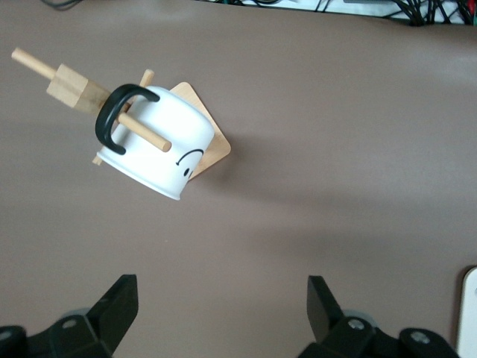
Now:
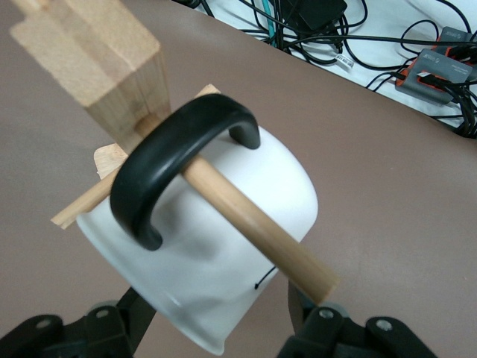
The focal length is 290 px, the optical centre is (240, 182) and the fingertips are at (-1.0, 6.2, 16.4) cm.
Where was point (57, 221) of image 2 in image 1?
[95, 161]
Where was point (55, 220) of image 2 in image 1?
[94, 161]
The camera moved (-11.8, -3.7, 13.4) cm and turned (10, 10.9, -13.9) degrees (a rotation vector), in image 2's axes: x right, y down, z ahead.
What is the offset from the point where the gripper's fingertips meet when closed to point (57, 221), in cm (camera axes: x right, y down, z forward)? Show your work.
Same point in image 1: (95, 161)
Lens distortion: small
With the camera's turn undone = (95, 161) rotated by (-10, -10.9, 13.9) degrees = (24, 166)
Shift in y = 166 - 221 = -55 px
Pixels from centre = 166 - 182 = -16 px
Depth = (focal length × move down - pixels from centre × move ahead) / shift = (290 × (-3.7) - (-16) × 13.4) / (-55) = (-1073 - (-214.4)) / (-55) = -858.6 / (-55) = 15.6 cm
Right of the camera ≈ -10.0 cm
Down from the camera ≈ 2.2 cm
From the fingertips = (right, down, depth) - fingertips = (-10.0, 2.2, 15.6) - (-1.0, 6.2, 16.4) = (-9.0, -4.0, -0.8) cm
Is that point where the fingertips would close? no
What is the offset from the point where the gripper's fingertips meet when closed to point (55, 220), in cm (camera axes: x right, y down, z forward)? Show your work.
Same point in image 1: (94, 161)
Lens distortion: small
With the camera's turn undone = (94, 161) rotated by (-10, -10.9, 13.9) degrees = (23, 166)
Shift in y = 166 - 220 = -54 px
Pixels from centre = 166 - 182 = -16 px
Depth = (focal length × move down - pixels from centre × move ahead) / shift = (290 × (-3.7) - (-16) × 13.4) / (-54) = (-1073 - (-214.4)) / (-54) = -858.6 / (-54) = 15.9 cm
Right of the camera ≈ -10.3 cm
Down from the camera ≈ 2.1 cm
From the fingertips = (right, down, depth) - fingertips = (-10.3, 2.1, 15.9) - (-1.0, 6.2, 16.4) = (-9.3, -4.1, -0.5) cm
Is that point where the fingertips would close? no
